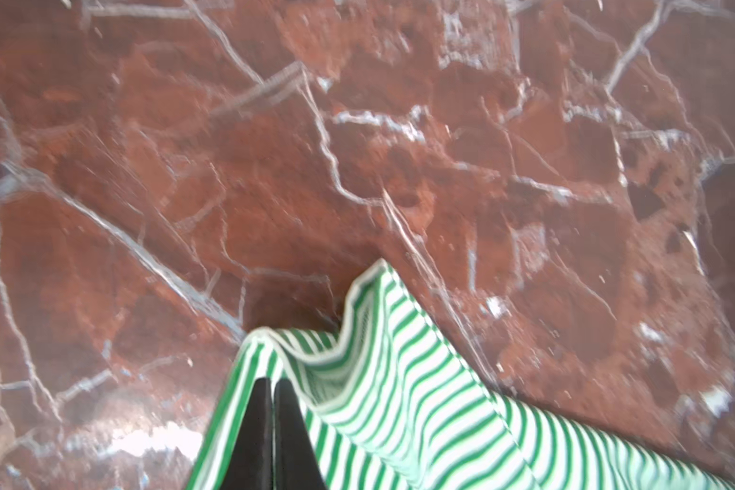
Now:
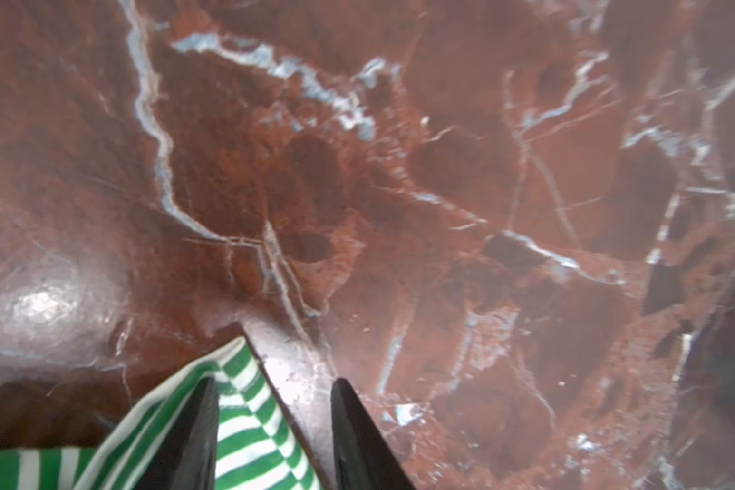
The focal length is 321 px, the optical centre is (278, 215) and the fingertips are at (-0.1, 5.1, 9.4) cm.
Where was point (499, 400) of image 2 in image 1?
[559, 294]
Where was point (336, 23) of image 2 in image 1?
[395, 96]
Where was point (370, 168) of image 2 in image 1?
[427, 155]
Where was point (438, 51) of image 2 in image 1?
[443, 96]
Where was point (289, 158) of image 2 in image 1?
[388, 157]
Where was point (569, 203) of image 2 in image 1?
[546, 156]
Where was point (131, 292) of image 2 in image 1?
[327, 234]
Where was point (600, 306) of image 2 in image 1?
[601, 217]
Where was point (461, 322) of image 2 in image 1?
[508, 236]
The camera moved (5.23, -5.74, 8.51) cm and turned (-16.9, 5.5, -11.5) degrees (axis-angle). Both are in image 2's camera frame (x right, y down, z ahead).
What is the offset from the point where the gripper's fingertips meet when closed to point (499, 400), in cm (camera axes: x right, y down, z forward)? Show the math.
In image 1: (559, 294)
Lens distortion: small
Without the rotation = (559, 294) rotated by (16.9, -5.5, 11.5) degrees = (488, 241)
Disparity in y = 241 - 400 = -159 px
Pixels from centre = 241 - 215 = 26 px
Depth = (focal length * move down - pixels from centre * move ahead) / disparity = (321 * (-5.74) - 26 * 8.51) / (-159) = (-1842.54 - 221.26) / (-159) = -2063.8 / (-159) = 13.0 cm
Right of the camera ≈ 9.0 cm
Down from the camera ≈ 7.0 cm
From the fingertips = (right, down, depth) - fingertips = (9.0, 7.0, 13.0) - (-0.1, 5.1, 9.4) = (9.1, 1.9, 3.6) cm
If I closed now, would that point be between the fingertips? no
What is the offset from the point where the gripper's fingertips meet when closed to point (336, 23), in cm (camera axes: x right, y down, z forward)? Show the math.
In image 1: (395, 96)
Lens distortion: small
Without the rotation = (395, 96) rotated by (16.9, -5.5, 11.5) degrees = (410, 7)
Disparity in x = 410 - 336 = 74 px
Pixels from centre = 410 - 278 = 132 px
Depth = (focal length * move right - pixels from centre * move ahead) / disparity = (321 * 5.23 - 132 * 8.51) / 74 = (1678.83 - 1123.32) / 74 = 555.51 / 74 = 7.5 cm
Right of the camera ≈ 1.4 cm
Down from the camera ≈ -4.3 cm
From the fingertips = (right, down, depth) - fingertips = (1.4, -4.3, 7.5) - (-0.1, 5.1, 9.4) = (1.5, -9.4, -1.9) cm
If I closed now, would that point be between the fingertips? no
